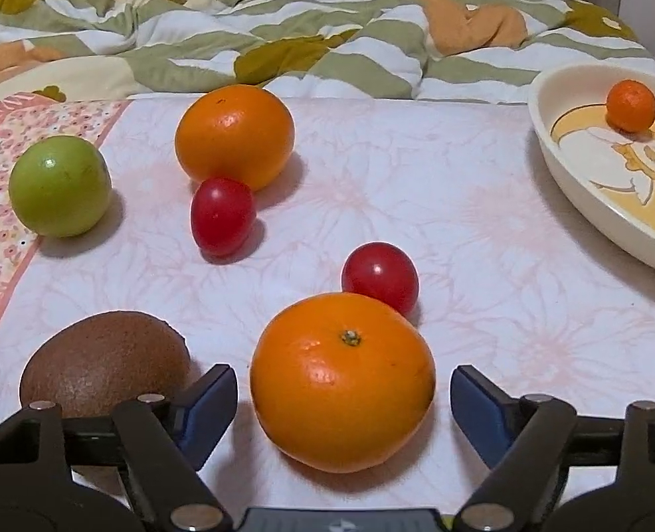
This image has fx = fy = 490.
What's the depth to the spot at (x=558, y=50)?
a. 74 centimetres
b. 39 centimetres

a

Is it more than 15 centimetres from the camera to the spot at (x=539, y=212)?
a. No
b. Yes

b

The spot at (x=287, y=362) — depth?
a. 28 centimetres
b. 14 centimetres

b

